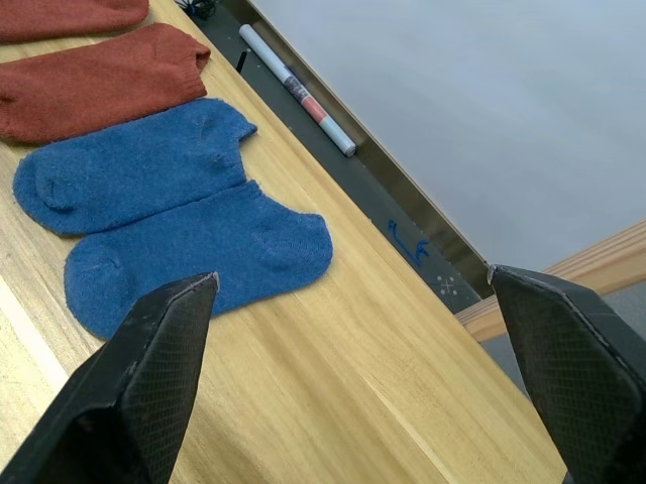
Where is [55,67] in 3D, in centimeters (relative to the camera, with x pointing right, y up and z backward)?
(-19.9, 12.6, -29.0)

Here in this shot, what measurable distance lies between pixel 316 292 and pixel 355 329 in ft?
0.12

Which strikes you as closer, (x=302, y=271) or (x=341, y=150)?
(x=302, y=271)

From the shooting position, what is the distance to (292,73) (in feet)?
4.25

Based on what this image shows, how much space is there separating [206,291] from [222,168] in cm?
20.9

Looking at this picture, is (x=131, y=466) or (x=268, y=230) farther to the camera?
(x=268, y=230)

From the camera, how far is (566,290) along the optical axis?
76mm

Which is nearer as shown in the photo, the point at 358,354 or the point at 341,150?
the point at 358,354

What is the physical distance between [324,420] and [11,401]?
0.16 metres

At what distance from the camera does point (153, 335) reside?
67 millimetres

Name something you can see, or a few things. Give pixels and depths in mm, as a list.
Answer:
- blue socks (172, 221): 255 mm

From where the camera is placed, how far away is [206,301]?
9.5cm

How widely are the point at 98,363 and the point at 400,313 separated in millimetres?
246

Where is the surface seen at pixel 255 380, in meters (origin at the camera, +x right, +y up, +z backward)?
(-0.040, -0.085, -0.232)

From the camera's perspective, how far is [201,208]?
0.27m

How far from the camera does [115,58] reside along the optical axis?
0.31 meters

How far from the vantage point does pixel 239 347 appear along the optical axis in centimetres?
23.8

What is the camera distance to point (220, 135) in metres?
0.30
